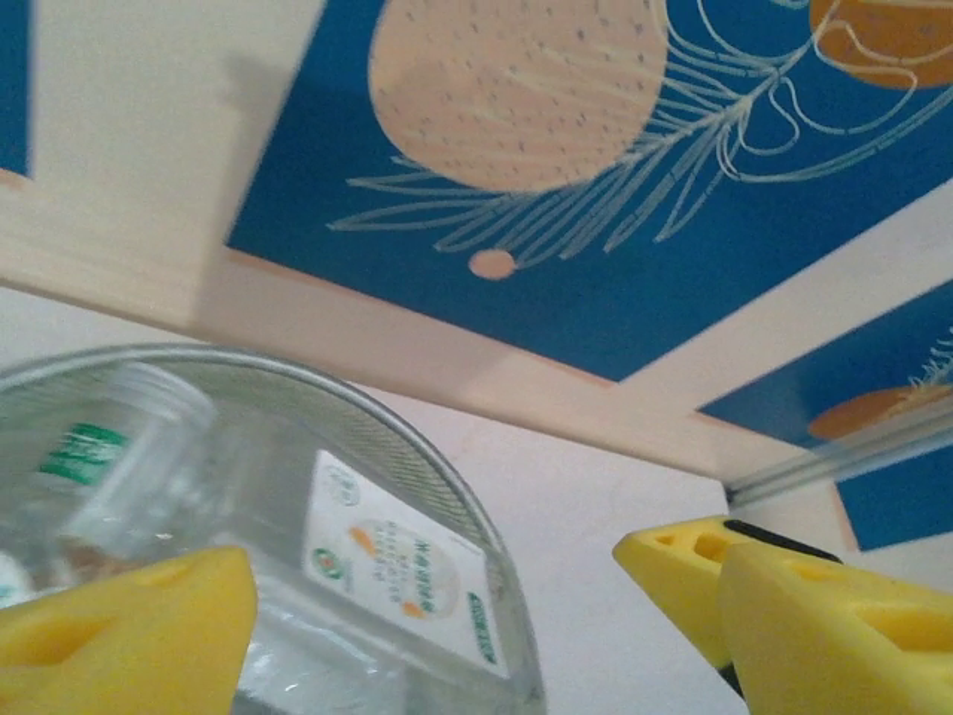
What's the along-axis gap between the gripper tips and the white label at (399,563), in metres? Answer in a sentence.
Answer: Depth-wise, along the approach, the white label at (399,563) lies in front of the fingers by 0.083 m.
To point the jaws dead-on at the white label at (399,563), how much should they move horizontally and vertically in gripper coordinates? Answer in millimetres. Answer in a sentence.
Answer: Aligning the claw with the white label at (399,563) in the gripper frame takes 29 mm left and 82 mm down.
